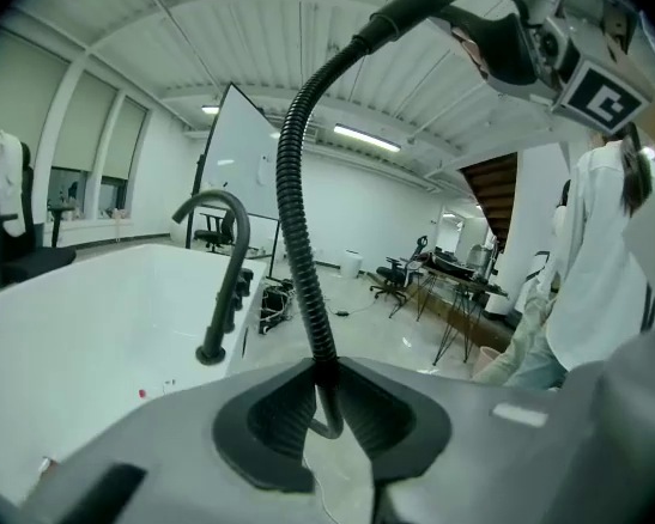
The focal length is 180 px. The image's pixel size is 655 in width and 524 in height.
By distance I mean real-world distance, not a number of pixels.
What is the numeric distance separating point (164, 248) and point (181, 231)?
3088mm

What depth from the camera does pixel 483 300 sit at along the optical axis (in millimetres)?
2599

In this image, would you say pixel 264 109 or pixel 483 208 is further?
pixel 483 208

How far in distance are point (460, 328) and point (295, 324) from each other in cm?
221.8

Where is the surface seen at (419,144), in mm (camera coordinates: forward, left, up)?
(2886, -1723, 2224)

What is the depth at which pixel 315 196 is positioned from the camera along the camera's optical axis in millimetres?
3997

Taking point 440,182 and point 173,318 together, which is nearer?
point 173,318

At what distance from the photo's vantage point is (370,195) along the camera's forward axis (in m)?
4.129

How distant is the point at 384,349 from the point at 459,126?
327.8 centimetres

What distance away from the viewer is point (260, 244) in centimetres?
404.8

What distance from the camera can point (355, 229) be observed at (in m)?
4.218

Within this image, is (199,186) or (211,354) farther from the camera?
(199,186)

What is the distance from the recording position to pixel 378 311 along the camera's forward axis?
2.265 meters

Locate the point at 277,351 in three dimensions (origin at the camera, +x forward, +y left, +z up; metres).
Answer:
(1.143, 0.349, -0.620)

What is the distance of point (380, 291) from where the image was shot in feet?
10.554

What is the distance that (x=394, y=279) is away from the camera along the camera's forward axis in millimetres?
2788

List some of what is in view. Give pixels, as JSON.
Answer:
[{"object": "hose", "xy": [298, 208]}]

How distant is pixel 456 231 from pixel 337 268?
12.505 feet
